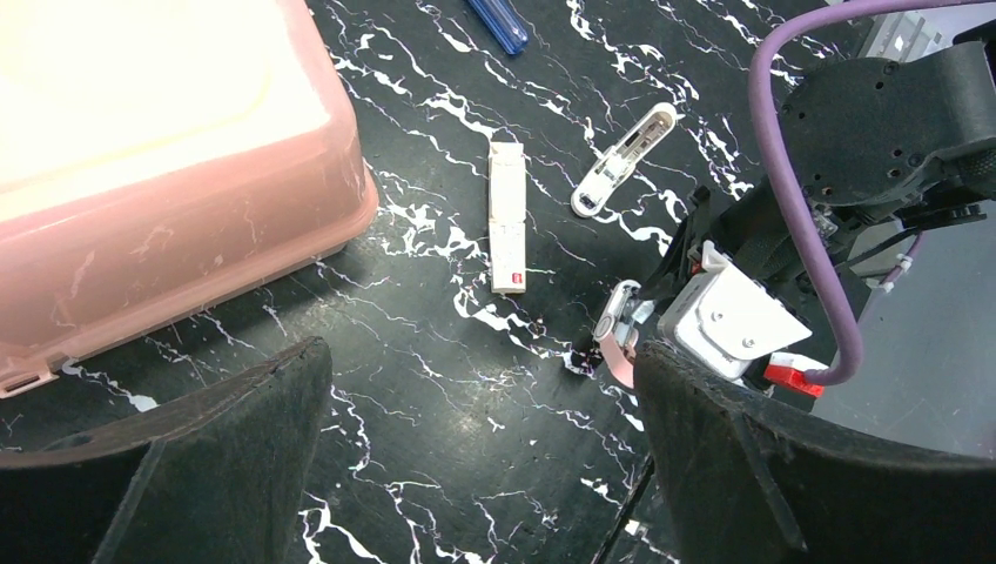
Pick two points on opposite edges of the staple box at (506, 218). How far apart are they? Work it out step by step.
Actual size ≈ 12.9 cm
Edges: (506, 142), (506, 293)
Size in pixels = 293 - 142 = 151 px
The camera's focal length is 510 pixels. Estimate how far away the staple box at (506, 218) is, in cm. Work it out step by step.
Distance = focal length * actual size / size in pixels = 510 * 12.9 / 151 = 43.6 cm
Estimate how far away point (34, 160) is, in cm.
15.6
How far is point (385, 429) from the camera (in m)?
0.380
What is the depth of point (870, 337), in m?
0.522
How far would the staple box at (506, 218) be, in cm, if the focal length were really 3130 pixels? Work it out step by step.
Distance = focal length * actual size / size in pixels = 3130 * 12.9 / 151 = 267.4 cm
